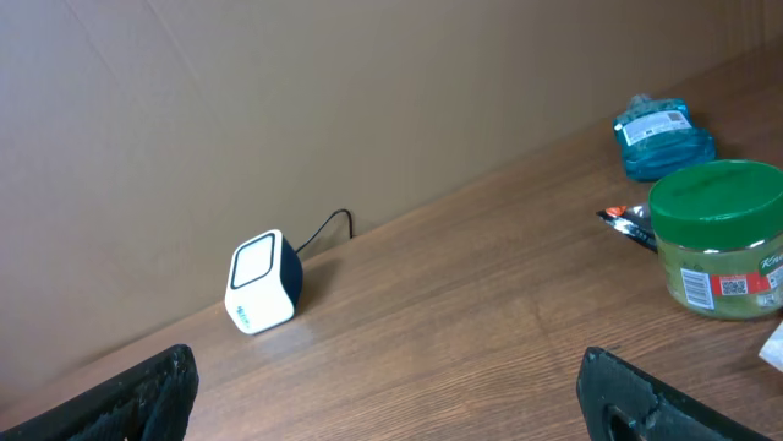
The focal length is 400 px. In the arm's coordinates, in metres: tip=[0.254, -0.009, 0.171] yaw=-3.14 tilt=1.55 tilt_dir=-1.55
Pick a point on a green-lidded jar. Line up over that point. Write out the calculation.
Green-lidded jar: at (716, 201)
Where the gripper would land: below the image
Gap right in the image ≈ 0.164 m
Gap up in the image ≈ 0.147 m
Image right, in the arm's axes = (cos(yaw), sin(yaw)) = (cos(-3.14), sin(-3.14)) = (-1.000, -0.002)
Image up, in the arm's axes = (-sin(yaw), cos(yaw)) = (0.002, -1.000)
Move = gap right × image right + gap up × image up = 0.164 × (-1.000, -0.002) + 0.147 × (0.002, -1.000) = (-0.164, -0.147) m
Goal = tip + move = (0.254, -0.009) + (-0.164, -0.147) = (0.090, -0.156) m
Distance to move = √((-0.164)² + (-0.147)²) = 0.220 m
Lined up already (within 0.02 m)? 0.220 ≥ 0.02, so no
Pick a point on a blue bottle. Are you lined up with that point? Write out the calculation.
Blue bottle: at (664, 145)
Where the gripper would land: below the image
Gap right in the image ≈ 0.235 m
Gap up in the image ≈ 0.329 m
Image right, in the arm's axes = (cos(yaw), sin(yaw)) = (cos(-3.14), sin(-3.14)) = (-1.000, -0.002)
Image up, in the arm's axes = (-sin(yaw), cos(yaw)) = (0.002, -1.000)
Move = gap right × image right + gap up × image up = 0.235 × (-1.000, -0.002) + 0.329 × (0.002, -1.000) = (-0.234, -0.329) m
Goal = tip + move = (0.254, -0.009) + (-0.234, -0.329) = (0.020, -0.338) m
Distance to move = √((-0.234)² + (-0.329)²) = 0.404 m
Lined up (within 0.02 m)? 0.404 ≥ 0.02, so no
